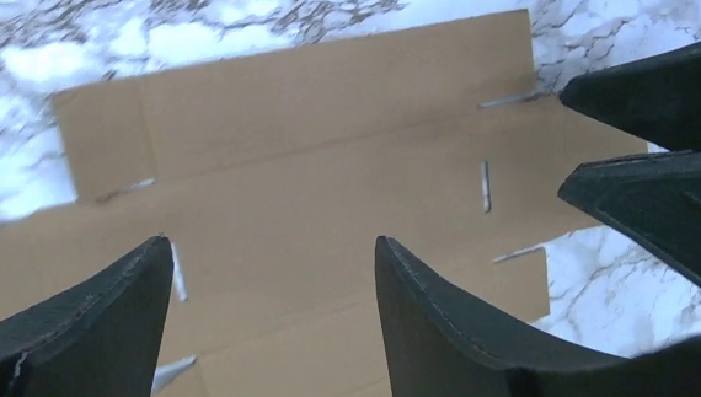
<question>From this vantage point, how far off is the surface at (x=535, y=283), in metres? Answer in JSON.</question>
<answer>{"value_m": 0.343}</answer>
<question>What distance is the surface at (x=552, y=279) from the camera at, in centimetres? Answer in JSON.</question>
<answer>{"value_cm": 34.9}</answer>
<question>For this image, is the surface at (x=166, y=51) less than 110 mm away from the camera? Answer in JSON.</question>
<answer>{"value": false}</answer>
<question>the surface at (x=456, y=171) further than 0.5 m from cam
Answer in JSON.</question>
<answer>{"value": false}</answer>
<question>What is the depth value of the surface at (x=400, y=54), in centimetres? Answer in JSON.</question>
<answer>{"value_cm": 27.3}</answer>
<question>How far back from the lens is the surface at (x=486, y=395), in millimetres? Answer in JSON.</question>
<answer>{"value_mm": 67}</answer>
